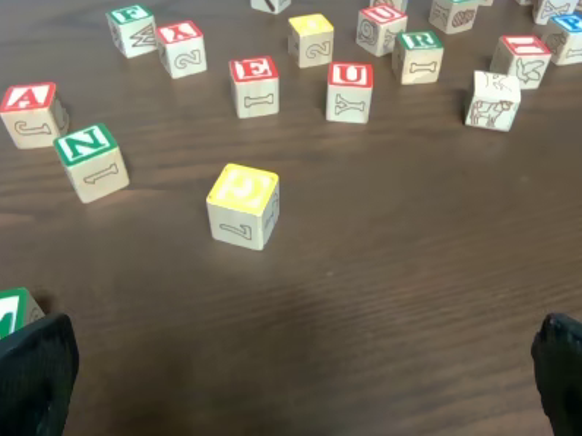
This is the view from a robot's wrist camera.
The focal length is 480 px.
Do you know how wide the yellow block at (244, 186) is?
3.0 centimeters
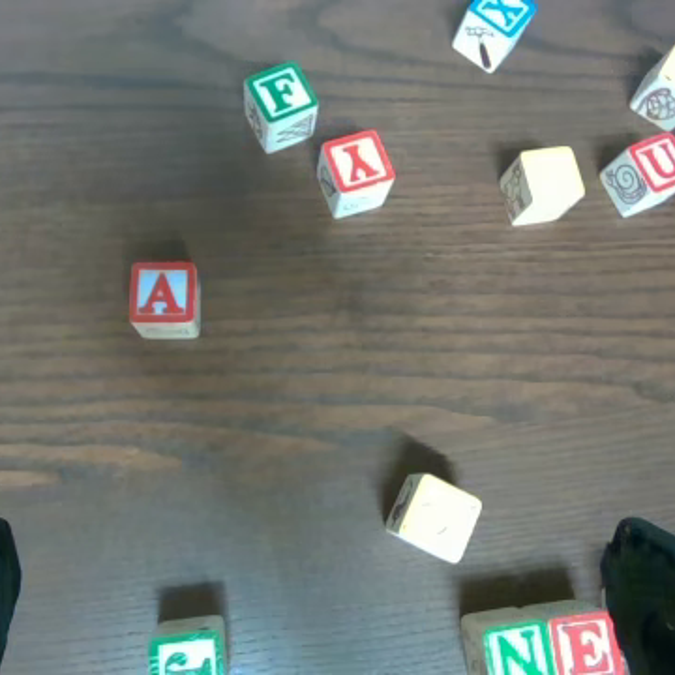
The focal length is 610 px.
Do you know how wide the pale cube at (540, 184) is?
3.9 centimeters
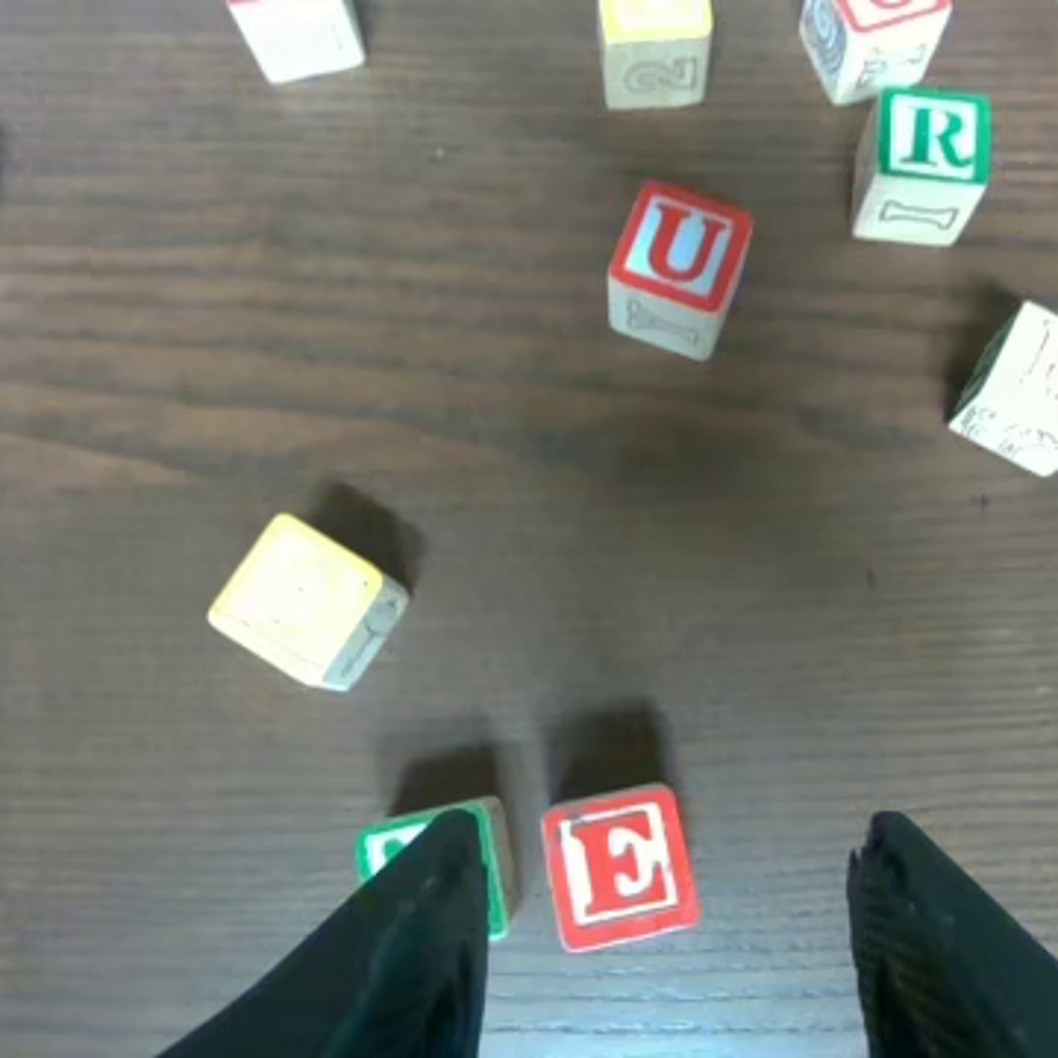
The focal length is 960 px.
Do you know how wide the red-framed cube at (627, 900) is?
3.0 centimeters
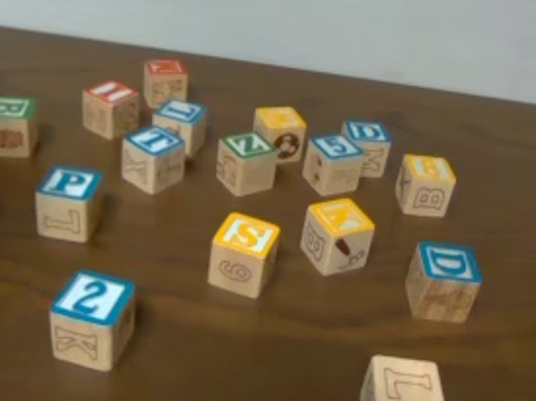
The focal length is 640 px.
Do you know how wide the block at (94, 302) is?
3.9 centimeters
